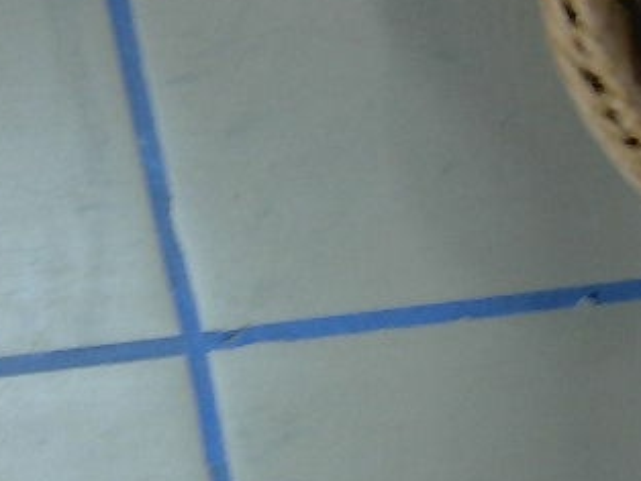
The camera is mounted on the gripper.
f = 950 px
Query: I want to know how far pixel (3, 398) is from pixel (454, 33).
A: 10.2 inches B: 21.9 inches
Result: A
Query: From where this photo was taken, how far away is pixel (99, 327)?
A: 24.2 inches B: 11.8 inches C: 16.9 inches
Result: C
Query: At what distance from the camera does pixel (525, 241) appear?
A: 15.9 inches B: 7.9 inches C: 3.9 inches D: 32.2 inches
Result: A
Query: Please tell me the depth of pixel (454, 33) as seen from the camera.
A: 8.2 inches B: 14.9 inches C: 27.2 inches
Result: B
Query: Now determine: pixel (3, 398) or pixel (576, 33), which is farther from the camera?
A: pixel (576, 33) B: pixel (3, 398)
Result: B
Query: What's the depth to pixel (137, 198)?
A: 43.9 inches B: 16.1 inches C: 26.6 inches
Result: B
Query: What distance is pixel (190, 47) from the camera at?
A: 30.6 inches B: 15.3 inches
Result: B
